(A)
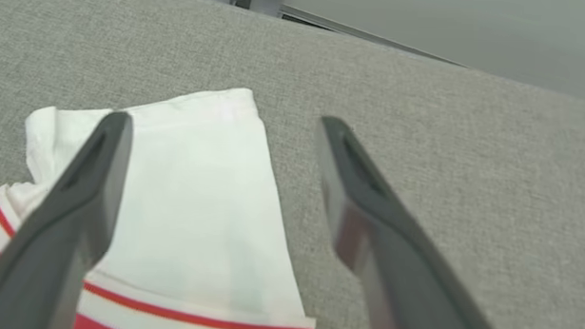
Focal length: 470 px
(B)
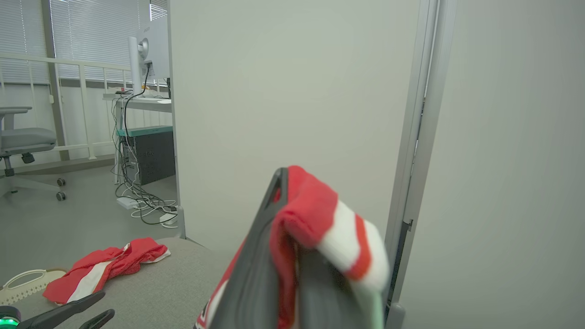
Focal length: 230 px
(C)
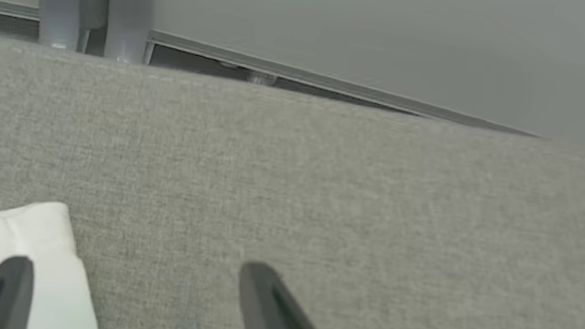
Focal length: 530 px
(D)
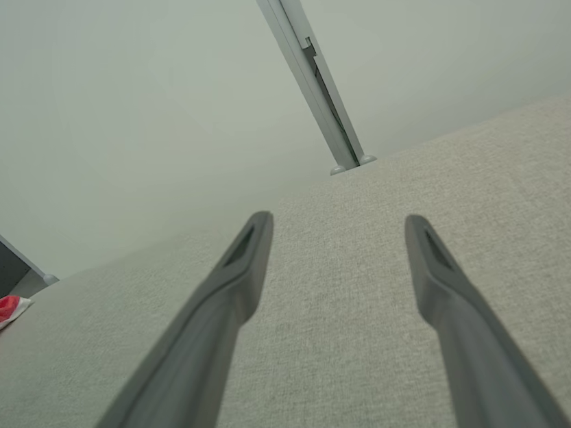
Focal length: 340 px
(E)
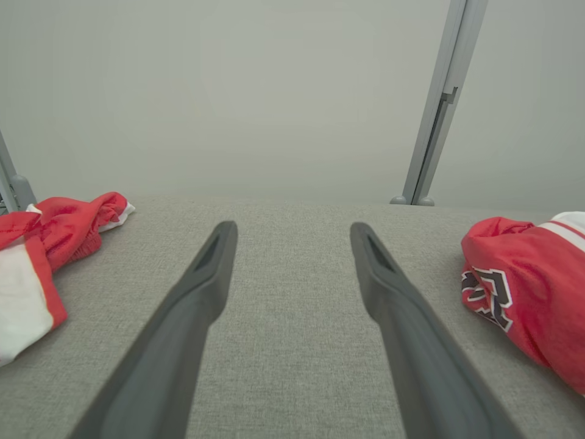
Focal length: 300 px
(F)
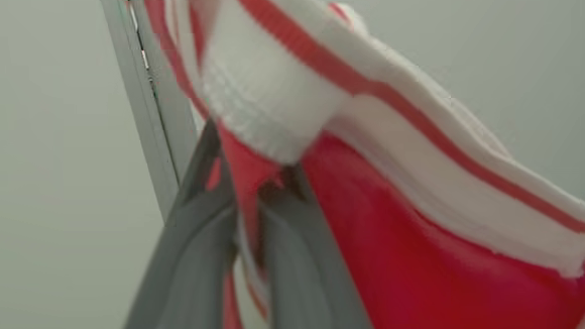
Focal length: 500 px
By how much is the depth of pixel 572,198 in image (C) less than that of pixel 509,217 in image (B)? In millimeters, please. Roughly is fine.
235 millimetres.

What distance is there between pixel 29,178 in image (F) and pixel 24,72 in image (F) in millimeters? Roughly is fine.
114 millimetres.

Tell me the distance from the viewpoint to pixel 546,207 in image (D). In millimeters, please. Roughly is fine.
206 millimetres.

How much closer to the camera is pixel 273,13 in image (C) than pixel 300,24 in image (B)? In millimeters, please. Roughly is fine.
140 millimetres.

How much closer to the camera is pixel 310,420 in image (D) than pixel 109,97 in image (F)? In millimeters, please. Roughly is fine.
353 millimetres.

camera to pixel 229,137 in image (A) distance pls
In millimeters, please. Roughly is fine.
233 millimetres.

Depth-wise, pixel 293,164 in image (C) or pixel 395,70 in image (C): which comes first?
Pixel 293,164 in image (C).

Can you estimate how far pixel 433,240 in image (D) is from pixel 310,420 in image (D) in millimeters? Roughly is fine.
145 millimetres.

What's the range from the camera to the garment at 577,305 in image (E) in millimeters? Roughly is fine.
179 millimetres.

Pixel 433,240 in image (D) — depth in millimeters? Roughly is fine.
88 millimetres.

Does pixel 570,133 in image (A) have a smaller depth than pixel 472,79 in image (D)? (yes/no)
Yes.

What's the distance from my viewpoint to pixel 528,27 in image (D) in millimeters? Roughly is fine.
496 millimetres.

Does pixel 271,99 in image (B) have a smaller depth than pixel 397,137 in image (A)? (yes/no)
No.

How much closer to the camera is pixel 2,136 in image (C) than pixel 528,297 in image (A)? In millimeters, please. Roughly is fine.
72 millimetres.

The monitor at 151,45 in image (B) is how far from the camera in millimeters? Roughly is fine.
1343 millimetres.

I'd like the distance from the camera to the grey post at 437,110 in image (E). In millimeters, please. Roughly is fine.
640 millimetres.

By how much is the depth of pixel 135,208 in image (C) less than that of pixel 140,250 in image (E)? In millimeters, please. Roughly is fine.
152 millimetres.

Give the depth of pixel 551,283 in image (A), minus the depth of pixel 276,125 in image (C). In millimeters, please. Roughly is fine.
37 millimetres.

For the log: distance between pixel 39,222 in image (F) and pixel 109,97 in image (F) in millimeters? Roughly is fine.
154 millimetres.

